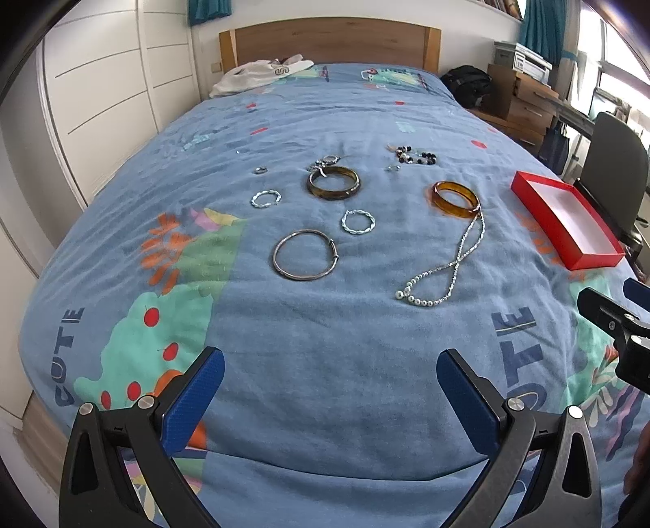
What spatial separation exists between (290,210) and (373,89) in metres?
0.98

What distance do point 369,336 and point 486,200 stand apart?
0.28 meters

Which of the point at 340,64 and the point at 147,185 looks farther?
the point at 340,64

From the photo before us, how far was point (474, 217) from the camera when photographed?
280mm

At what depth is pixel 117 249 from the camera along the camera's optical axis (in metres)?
0.28

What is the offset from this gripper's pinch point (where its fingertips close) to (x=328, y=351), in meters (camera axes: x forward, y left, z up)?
(0.060, 0.000, -0.024)

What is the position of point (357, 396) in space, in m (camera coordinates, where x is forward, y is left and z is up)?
(0.170, -0.021, -0.088)

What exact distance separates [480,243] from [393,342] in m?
0.17

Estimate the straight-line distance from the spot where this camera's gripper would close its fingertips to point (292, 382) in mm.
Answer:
71

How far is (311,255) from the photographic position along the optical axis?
0.835ft

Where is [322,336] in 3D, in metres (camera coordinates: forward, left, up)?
(0.198, 0.006, -0.049)

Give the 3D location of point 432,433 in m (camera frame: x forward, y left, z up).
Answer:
(0.149, -0.076, -0.117)

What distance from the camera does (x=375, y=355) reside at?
18.7 cm

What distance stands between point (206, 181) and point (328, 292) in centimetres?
28.9

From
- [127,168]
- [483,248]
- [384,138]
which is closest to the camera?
[483,248]

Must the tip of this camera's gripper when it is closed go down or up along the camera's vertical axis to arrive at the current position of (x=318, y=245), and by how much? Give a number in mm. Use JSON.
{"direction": "up", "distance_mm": 68}

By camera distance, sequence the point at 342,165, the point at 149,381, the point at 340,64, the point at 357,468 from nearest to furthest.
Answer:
1. the point at 357,468
2. the point at 149,381
3. the point at 342,165
4. the point at 340,64

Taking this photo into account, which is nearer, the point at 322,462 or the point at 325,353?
the point at 322,462

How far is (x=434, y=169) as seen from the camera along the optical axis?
355mm

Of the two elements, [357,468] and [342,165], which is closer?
[357,468]

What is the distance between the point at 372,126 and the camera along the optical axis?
49.6cm

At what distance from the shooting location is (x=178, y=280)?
238 mm

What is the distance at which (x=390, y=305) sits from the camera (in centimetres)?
21.4

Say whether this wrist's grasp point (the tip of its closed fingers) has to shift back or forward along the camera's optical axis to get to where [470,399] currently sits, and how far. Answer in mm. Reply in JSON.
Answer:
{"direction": "back", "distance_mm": 59}

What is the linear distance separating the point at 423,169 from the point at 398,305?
0.26m

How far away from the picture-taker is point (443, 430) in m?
0.15

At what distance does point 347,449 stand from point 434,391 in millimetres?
79
